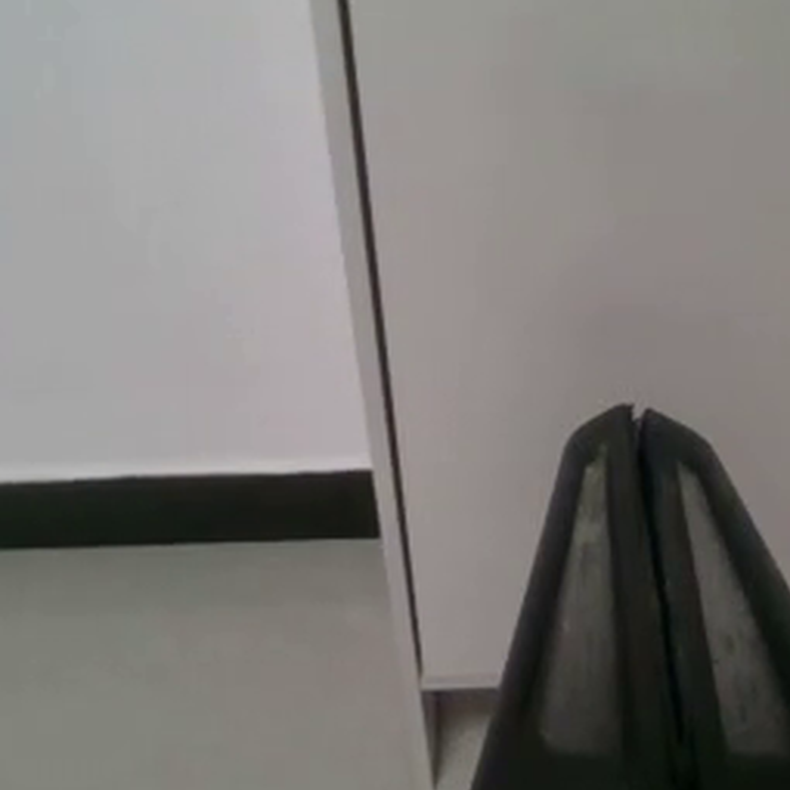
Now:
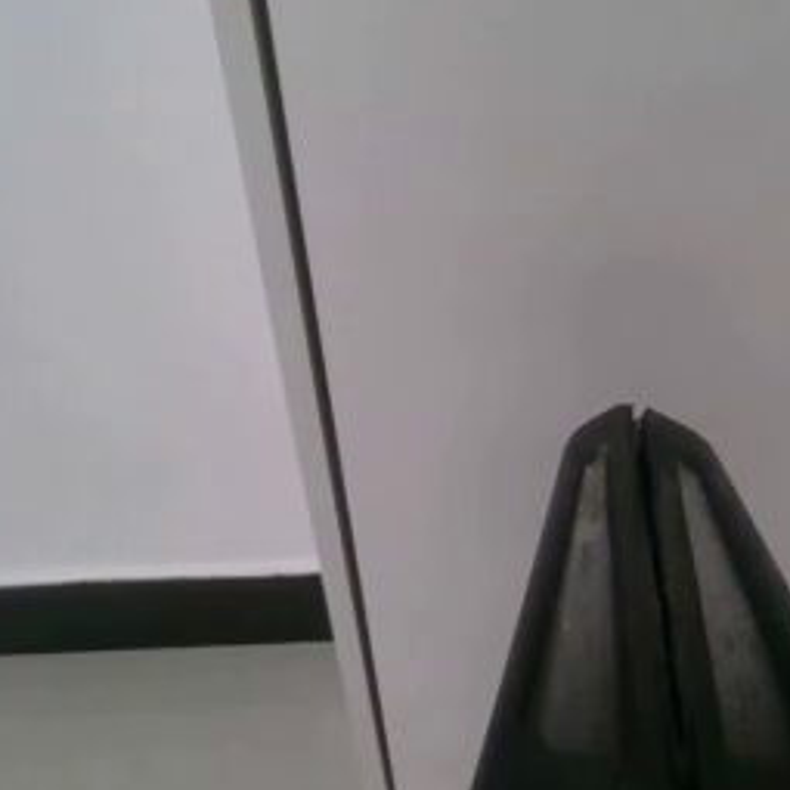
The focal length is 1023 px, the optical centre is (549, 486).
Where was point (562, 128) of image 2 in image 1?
out of view
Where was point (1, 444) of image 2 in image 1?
[64, 344]
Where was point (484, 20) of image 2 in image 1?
out of view
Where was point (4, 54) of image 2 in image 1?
out of view
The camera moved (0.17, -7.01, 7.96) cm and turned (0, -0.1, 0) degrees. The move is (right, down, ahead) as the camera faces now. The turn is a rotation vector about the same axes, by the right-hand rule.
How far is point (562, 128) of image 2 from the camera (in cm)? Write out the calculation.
In image 1: out of view, so can't triangulate
Depth by eye ≈ 23.1 cm
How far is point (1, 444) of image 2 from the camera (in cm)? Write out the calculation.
In image 1: (64, 344)
Lens distortion: small
Corrected for the turn = (64, 344) rotated by (0, 0.1, 0) degrees = (66, 344)
Shift in y = 344 − 444 = -100 px
Pixels from centre = 344 − 486 = -142 px
Depth = (focal length × move down − pixels from centre × move ahead) ÷ shift = (1023 × (-7.01) − (-142) × 7.96) ÷ (-100) = (-7171.23 − (-1130.32)) ÷ (-100) = -6040.91 ÷ (-100) = 60.4 cm
